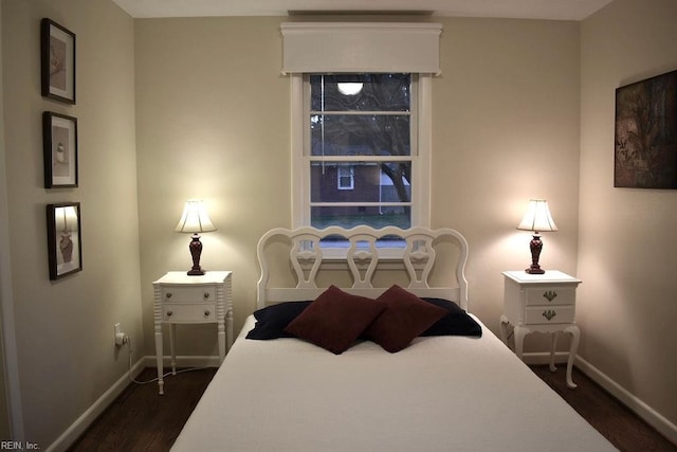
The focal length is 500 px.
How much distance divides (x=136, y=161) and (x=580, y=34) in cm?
317

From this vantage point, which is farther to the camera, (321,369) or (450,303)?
(450,303)

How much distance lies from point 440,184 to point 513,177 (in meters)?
0.52

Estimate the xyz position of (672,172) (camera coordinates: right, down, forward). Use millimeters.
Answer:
(1719, -278, 2600)

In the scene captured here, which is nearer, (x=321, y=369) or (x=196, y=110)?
(x=321, y=369)

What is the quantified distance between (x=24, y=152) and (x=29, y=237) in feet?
1.24

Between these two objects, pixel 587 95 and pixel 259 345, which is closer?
pixel 259 345

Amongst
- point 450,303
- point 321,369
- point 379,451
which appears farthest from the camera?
point 450,303

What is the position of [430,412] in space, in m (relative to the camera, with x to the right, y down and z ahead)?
(0.36, 0.72, 1.96)

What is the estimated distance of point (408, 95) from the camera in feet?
11.6

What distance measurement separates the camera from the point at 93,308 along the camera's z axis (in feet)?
9.41

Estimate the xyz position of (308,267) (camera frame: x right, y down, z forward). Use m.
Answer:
(-0.21, 0.29, 3.50)

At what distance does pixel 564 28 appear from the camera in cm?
345

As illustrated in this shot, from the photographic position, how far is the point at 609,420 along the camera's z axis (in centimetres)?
284

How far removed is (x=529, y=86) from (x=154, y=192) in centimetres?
268

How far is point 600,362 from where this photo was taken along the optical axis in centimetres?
332

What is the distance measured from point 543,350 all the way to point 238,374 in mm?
2342

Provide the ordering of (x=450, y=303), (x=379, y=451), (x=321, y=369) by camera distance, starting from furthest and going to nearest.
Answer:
(x=450, y=303) > (x=321, y=369) > (x=379, y=451)

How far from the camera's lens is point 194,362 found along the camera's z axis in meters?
3.58

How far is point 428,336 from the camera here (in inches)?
113

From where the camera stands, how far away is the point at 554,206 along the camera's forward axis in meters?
3.54

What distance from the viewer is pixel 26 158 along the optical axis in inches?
89.4

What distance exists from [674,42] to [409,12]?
5.09ft
